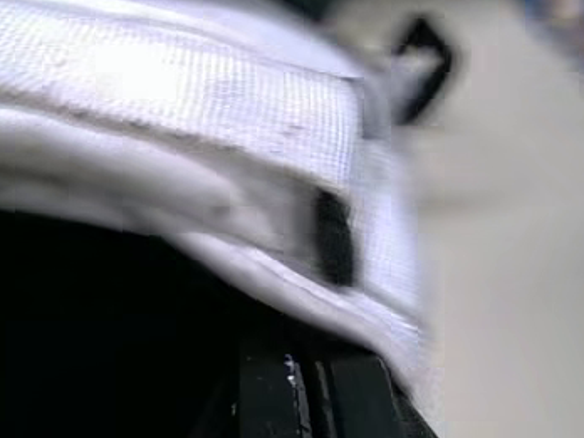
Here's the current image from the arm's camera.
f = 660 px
**Question:** does the point at x=237, y=217 sit further than 50 millimetres away from the lens
Reply YES or NO.
**Answer:** YES

**Question:** How far is the point at x=329, y=257 from me, looking through this camera?
**Answer:** 75 millimetres

**Question:** Is it the point at x=237, y=31 or the point at x=262, y=423 that's closer to the camera?
**Answer:** the point at x=262, y=423

**Question:** What's the z-distance of the point at x=244, y=146 from the camera?
**Answer:** 72 millimetres

**Question:** Range to the point at x=183, y=32?
**Answer:** 88 millimetres

**Question:** So how far is the point at x=329, y=257 from the point at x=183, y=32?
**Answer:** 36 millimetres

